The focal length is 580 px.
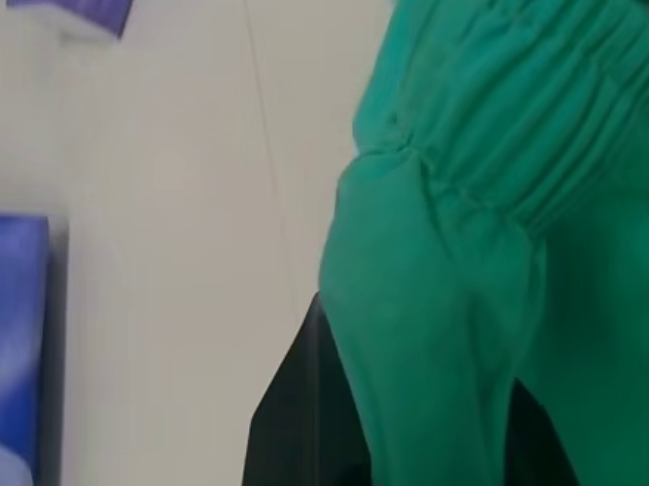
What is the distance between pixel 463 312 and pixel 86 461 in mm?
395

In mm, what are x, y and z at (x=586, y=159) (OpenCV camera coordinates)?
(31, -10, 69)

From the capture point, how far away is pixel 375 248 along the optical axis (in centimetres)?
6.2

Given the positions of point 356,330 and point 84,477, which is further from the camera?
point 84,477

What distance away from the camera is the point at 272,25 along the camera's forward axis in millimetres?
349

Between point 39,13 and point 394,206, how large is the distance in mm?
484

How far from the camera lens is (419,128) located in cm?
6.7

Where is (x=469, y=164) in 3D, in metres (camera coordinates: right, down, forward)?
(0.017, -0.009, 0.066)

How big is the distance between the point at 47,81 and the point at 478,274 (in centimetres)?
55.0

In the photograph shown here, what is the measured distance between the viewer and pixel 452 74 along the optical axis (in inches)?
2.61

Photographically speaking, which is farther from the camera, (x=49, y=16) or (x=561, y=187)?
(x=49, y=16)

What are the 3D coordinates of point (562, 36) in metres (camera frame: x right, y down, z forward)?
(0.028, -0.024, 0.067)

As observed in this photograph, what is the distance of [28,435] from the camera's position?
1.248ft

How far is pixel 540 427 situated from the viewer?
2.53 inches

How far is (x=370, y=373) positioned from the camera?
6.0 cm

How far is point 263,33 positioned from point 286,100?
0.180 feet

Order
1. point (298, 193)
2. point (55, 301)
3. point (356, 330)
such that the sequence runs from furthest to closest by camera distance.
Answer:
1. point (55, 301)
2. point (298, 193)
3. point (356, 330)

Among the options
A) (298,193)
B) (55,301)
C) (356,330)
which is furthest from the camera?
(55,301)

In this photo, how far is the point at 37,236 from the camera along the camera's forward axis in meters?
0.42

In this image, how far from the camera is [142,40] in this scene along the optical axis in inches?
17.15

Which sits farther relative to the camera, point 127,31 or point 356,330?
point 127,31

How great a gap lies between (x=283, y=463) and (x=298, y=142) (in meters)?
0.27
